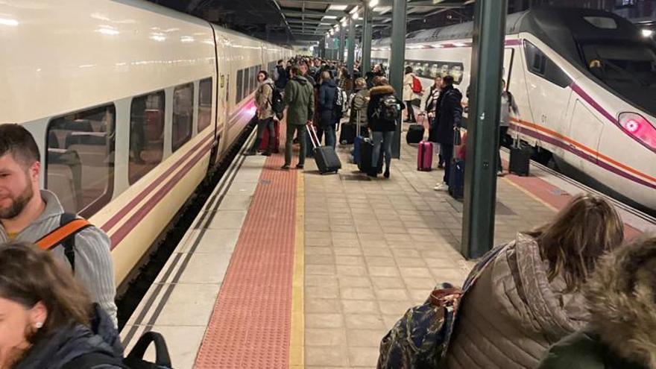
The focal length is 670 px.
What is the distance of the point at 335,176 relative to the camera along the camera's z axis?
10.1 m

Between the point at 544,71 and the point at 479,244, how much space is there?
17.9 ft

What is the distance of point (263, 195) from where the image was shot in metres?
8.51

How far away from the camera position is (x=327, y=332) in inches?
178

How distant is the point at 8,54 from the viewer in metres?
2.84

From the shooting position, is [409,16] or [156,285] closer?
[156,285]

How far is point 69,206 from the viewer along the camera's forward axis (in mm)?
3783

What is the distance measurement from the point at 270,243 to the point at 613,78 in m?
5.88

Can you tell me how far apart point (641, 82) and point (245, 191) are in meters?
5.81

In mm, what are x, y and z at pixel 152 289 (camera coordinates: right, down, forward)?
(-1347, 807, 5109)

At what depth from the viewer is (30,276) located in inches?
59.5

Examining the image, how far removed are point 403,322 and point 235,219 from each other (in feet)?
15.9

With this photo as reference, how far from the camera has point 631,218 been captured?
25.4 feet

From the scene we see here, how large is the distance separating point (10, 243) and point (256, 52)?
15.2 meters

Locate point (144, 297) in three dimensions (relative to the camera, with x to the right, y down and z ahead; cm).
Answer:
(-136, 85, 496)

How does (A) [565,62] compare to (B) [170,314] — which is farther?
(A) [565,62]

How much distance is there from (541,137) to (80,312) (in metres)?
10.3

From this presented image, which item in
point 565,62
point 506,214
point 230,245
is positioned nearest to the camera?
point 230,245

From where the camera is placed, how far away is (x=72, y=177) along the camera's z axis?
3814 millimetres

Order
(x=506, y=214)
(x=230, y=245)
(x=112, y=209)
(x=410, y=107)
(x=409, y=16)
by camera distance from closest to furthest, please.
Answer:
(x=112, y=209) → (x=230, y=245) → (x=506, y=214) → (x=410, y=107) → (x=409, y=16)

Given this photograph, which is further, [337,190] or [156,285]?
[337,190]

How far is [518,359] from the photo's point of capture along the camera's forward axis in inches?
82.9

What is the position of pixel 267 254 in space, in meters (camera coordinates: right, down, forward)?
(-0.56, 0.64, 6.09)
